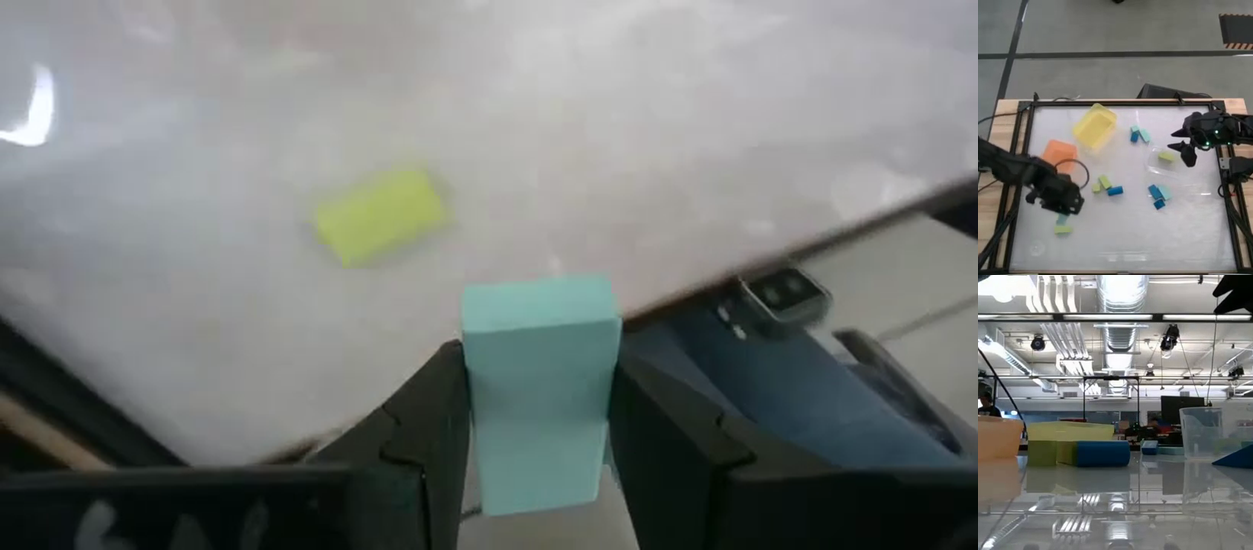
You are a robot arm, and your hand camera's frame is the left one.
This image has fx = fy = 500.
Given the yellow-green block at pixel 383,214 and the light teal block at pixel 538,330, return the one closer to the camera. Looks like the light teal block.
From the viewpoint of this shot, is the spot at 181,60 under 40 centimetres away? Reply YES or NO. YES
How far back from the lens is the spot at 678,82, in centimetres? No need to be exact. About 27 centimetres from the camera.
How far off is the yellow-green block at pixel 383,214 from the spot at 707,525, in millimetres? I get 219 millimetres.
